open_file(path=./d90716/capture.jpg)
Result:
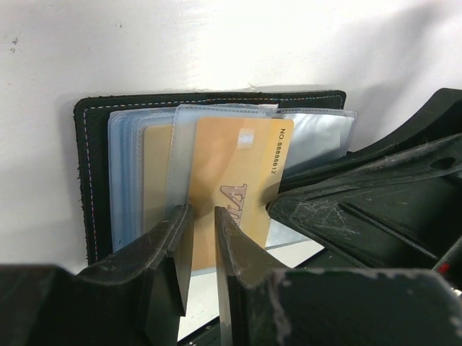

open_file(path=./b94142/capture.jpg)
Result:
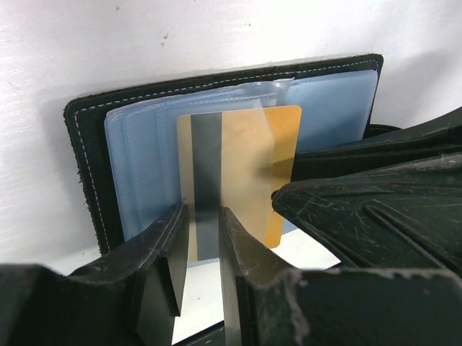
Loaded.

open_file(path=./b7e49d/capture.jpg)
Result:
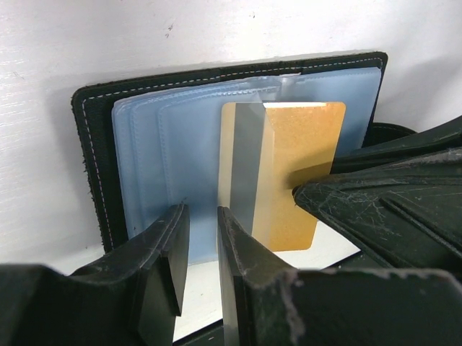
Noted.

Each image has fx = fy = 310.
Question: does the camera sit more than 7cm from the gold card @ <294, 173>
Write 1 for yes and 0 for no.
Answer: 1

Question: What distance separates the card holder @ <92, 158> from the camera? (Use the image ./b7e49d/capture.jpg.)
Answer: The card holder @ <92, 158> sits about 11.8cm away.

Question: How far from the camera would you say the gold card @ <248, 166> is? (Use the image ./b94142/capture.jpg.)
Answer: Depth: 14.7cm.

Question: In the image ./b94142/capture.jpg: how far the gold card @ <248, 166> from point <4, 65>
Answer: They're about 10.1cm apart.

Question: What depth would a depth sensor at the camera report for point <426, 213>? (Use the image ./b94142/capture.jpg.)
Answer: Looks like 11.5cm.

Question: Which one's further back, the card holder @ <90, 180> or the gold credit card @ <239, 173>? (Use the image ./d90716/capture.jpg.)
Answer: It's the gold credit card.

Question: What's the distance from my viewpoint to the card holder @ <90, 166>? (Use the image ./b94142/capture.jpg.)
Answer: Estimated at 11.6cm.

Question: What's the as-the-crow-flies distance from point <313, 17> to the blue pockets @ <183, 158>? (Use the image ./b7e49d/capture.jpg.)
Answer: Approximately 8.5cm.

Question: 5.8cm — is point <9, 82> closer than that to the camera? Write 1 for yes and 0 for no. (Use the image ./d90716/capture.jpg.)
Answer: 0

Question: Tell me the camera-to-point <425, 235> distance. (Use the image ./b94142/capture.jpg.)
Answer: It's roughly 11.6cm from the lens.

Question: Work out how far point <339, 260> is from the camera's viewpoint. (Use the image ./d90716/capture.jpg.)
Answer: Roughly 28.8cm from the viewpoint.

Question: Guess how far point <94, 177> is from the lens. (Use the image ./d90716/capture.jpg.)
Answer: 12.6cm or so.

